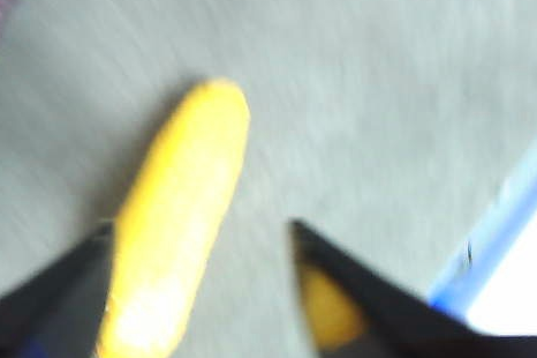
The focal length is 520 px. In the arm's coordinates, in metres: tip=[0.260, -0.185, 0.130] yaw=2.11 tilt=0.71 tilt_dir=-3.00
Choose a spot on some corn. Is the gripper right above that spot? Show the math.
Corn: at (174, 223)
Spot straight below the gripper: (141, 255)
Gap right in the picture ≈ 0.014 m
Gap up in the picture ≈ 0.013 m
Picture right, in the arm's axes = (cos(yaw), sin(yaw)) = (cos(2.11), sin(2.11)) = (-0.513, 0.858)
Picture up, in the arm's axes = (-sin(yaw), cos(yaw)) = (-0.858, -0.513)
Move = gap right × picture right + gap up × picture up = 0.014 × (-0.513, 0.858) + 0.013 × (-0.858, -0.513) = (-0.018, 0.005) m
New position = tip + move = (0.260, -0.185) + (-0.018, 0.005) = (0.242, -0.180) m
Distance to move = √((-0.018)² + 0.005²) = 0.019 m
Lined up (within 0.02 m)? 0.019 < 0.02, so yes
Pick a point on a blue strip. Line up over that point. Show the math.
Blue strip: at (507, 201)
Spot straight below the gripper: (141, 255)
Gap right in the picture ≈ 0.241 m
Gap up in the picture ≈ 0.038 m
Picture right, in the arm's axes = (cos(yaw), sin(yaw)) = (cos(2.11), sin(2.11)) = (-0.513, 0.858)
Picture up, in the arm's axes = (-sin(yaw), cos(yaw)) = (-0.858, -0.513)
Move = gap right × picture right + gap up × picture up = 0.241 × (-0.513, 0.858) + 0.038 × (-0.858, -0.513) = (-0.156, 0.187) m
New position = tip + move = (0.260, -0.185) + (-0.156, 0.187) = (0.104, 0.002) m
Distance to move = √((-0.156)² + 0.187²) = 0.244 m
Lined up before moving (within 0.02 m)? 0.244 ≥ 0.02, so no
